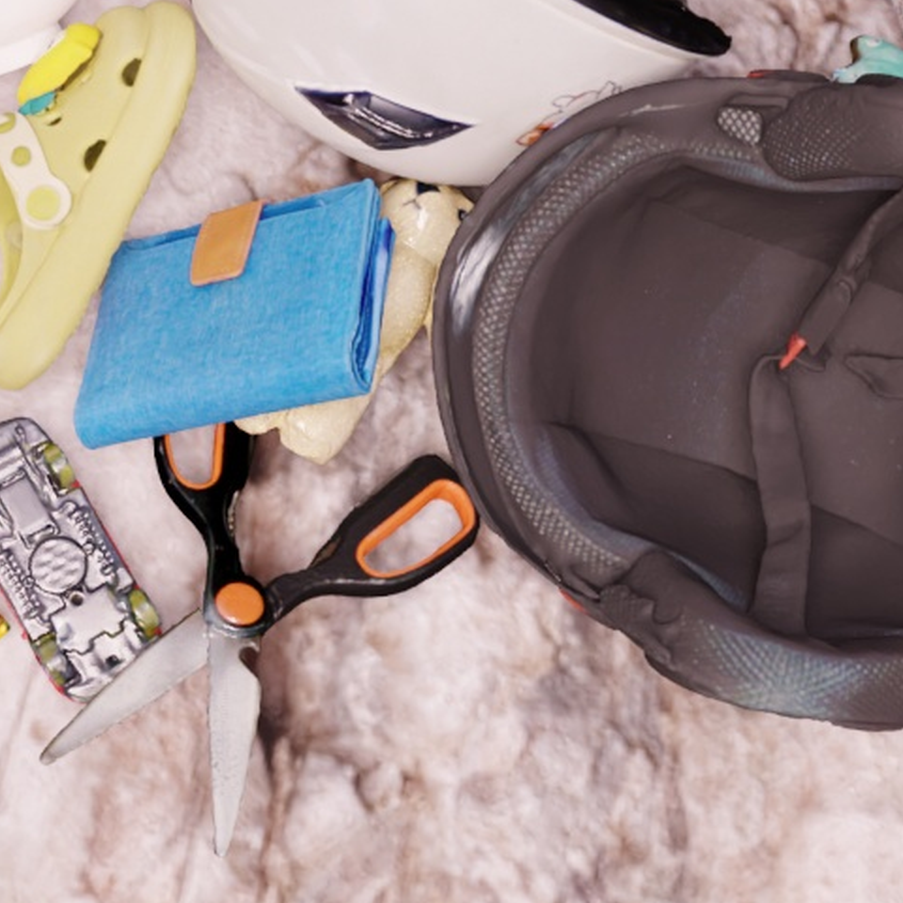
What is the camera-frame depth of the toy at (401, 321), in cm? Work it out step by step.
Edge pixels: (446, 187), (287, 449)
True span across the line of sight ~ 13.4 cm
Apparent span = sqrt((446 - 287)**2 + (449 - 187)**2) = 306 px
Focal length ~ 1730 px
Depth = focal length * true span / apparent span = 1730 * 13.4 / 306 = 75.8 cm
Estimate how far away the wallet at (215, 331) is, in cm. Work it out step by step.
Edge pixels: (89, 347), (388, 286)
True span across the line of sight ~ 12.7 cm
Apparent span = sqrt((388 - 89)**2 + (347 - 286)**2) = 305 px
Depth = focal length * true span / apparent span = 1730 * 12.7 / 305 = 72.0 cm
